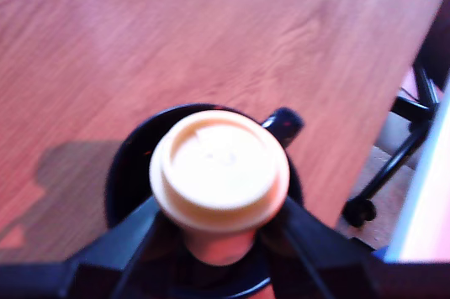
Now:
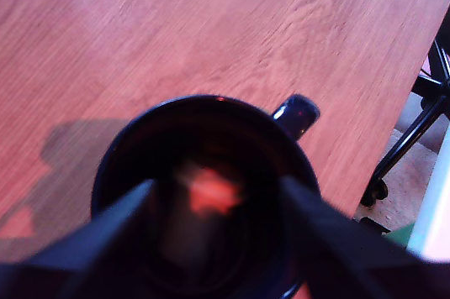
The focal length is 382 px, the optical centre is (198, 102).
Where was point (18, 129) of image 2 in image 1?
[29, 134]
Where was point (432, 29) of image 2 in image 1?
[410, 55]
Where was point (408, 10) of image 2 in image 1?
[388, 37]
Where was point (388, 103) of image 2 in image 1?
[368, 120]
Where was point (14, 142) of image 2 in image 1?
[25, 146]
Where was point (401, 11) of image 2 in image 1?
[381, 37]
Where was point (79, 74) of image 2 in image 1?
[87, 85]
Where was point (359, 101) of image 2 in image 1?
[342, 117]
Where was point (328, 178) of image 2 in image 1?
[313, 187]
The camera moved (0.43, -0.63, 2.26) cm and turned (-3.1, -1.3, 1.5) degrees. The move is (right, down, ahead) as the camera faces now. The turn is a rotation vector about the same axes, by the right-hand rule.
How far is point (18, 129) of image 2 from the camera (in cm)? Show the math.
Same point in image 1: (29, 134)
Lens distortion: small
Without the rotation = (29, 134) rotated by (3.1, 1.3, -1.5) degrees = (40, 117)
Disparity in x = 40 - 18 = 22 px
Pixels from centre = 40 - 198 = -158 px
Depth = (focal length * move right - pixels from centre * move ahead) / disparity = (382 * 0.43 - (-158) * 2.26) / 22 = (164.26 - (-357.08)) / 22 = 521.34 / 22 = 23.7 cm
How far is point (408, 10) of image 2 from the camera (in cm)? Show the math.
Same point in image 1: (388, 37)
Lens distortion: small
Without the rotation = (388, 37) rotated by (3.1, 1.3, -1.5) degrees = (399, 9)
Disparity in x = 399 - 408 = -9 px, too small to triangulate
Depth by eye ≈ 30.9 cm
